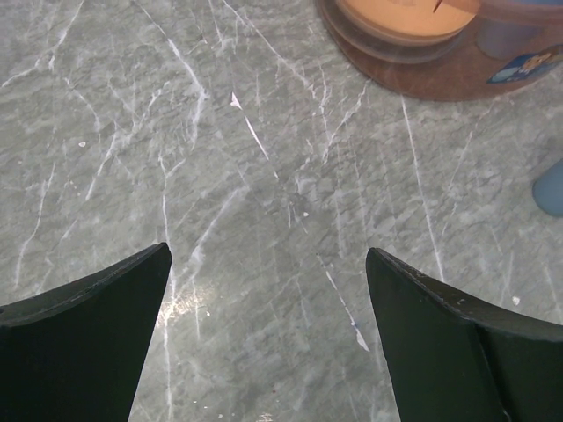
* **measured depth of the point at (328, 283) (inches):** 13.9
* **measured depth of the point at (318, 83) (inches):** 17.1
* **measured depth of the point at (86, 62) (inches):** 16.2
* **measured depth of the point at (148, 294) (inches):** 5.0
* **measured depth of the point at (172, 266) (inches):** 13.5
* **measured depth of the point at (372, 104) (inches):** 17.0
